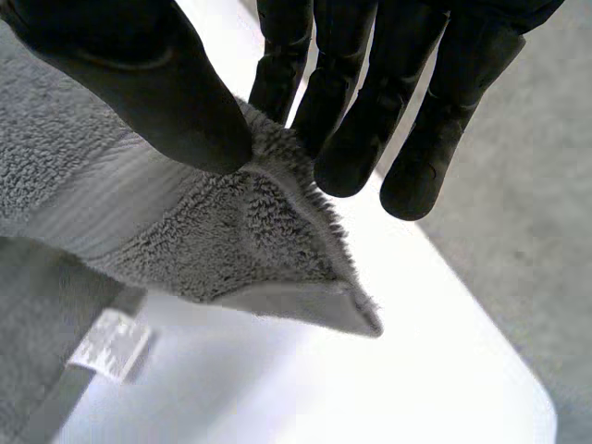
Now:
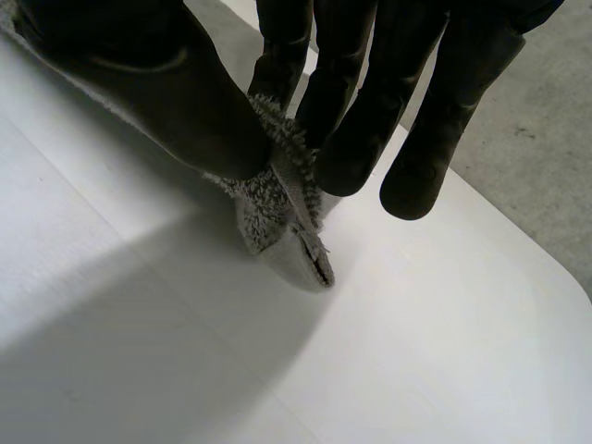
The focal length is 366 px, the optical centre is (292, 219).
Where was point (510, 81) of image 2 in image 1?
[515, 211]
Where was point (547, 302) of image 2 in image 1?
[493, 423]
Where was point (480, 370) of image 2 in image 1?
out of view
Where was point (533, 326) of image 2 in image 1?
out of view
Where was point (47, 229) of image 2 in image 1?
[104, 343]
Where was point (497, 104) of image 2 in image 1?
[501, 226]
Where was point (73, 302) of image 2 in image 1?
[108, 392]
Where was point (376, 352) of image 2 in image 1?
out of view
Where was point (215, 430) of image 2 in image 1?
out of view
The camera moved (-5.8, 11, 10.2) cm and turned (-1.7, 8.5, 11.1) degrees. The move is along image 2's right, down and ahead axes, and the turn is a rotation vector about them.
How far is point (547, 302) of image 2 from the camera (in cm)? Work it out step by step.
Same point in image 1: (493, 423)
Lens distortion: small
Without the rotation = (493, 423) rotated by (1.7, -8.5, -11.1) degrees = (456, 361)
Parallax in x = 456 - 547 = -91 px
Pixels from centre = 456 - 292 = 164 px
Depth = (focal length * move right - pixels from centre * move ahead) / parallax = (366 * (-5.8) - 164 * 10.2) / (-91) = (-2122.8 - 1672.8) / (-91) = -3795.6 / (-91) = 41.7 cm
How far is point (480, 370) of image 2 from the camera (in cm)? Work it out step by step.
Same point in image 1: out of view, so can't triangulate
Estimated depth ≈ 24.8 cm
